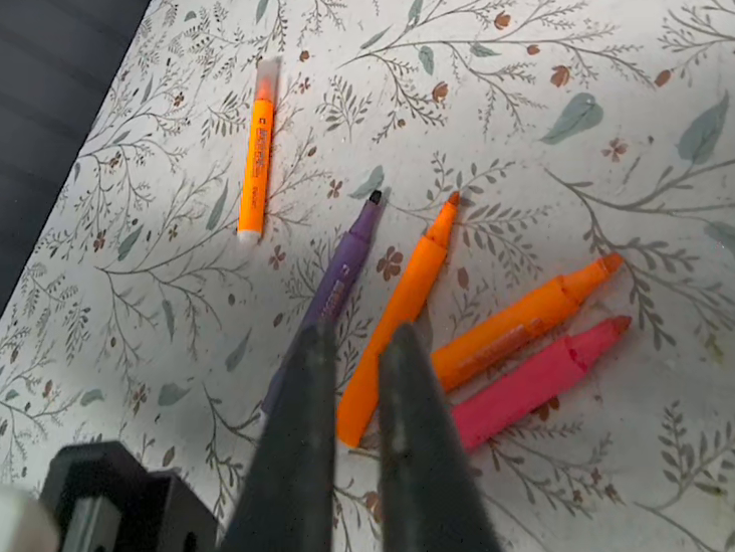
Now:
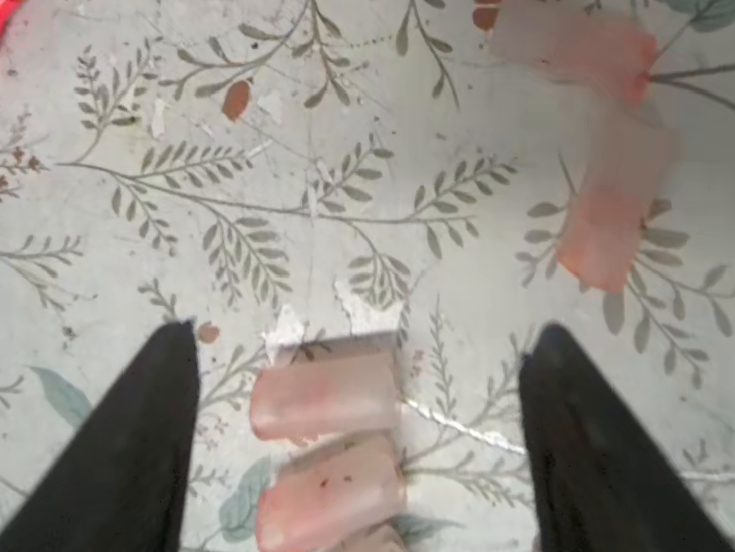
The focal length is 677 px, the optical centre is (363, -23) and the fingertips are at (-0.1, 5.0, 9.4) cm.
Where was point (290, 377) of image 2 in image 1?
out of view
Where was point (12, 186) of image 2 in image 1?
[586, 505]
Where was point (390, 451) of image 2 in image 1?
out of view
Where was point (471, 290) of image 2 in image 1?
out of view
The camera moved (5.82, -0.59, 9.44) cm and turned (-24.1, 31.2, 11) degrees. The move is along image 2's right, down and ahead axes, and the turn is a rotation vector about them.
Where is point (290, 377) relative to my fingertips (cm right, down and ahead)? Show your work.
Same point in image 1: out of view, so can't triangulate
Depth by eye ≈ 17.3 cm
Right of the camera ≈ -1.8 cm
Down from the camera ≈ 9.6 cm
Offset = (right, down, depth) − fingertips = (-1.8, 9.6, 17.3) − (-0.1, 5.0, 9.4) = (-1.7, 4.6, 7.9) cm
Would closing now pinch that exact spot? no
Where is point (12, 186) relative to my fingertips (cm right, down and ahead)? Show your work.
Same point in image 1: (586, 505)
Lens distortion: small
With the camera's turn undone = (586, 505) rotated by (24.1, -31.2, -11) degrees = (251, 122)
Parallax in x = 251 − 12 = 239 px
Pixels from centre = 251 − 363 = -112 px
Depth = (focal length × move right − pixels from centre × move ahead) ÷ parallax = (677 × 5.82 − (-112) × 9.44) ÷ 239 = (3940.14 − (-1057.28)) ÷ 239 = 4997.42 ÷ 239 = 20.9 cm
Right of the camera ≈ -10.8 cm
Down from the camera ≈ 6.0 cm
Offset = (right, down, depth) − fingertips = (-10.8, 6.0, 20.9) − (-0.1, 5.0, 9.4) = (-10.7, 1.0, 11.5) cm
Would closing now pinch that exact spot? no
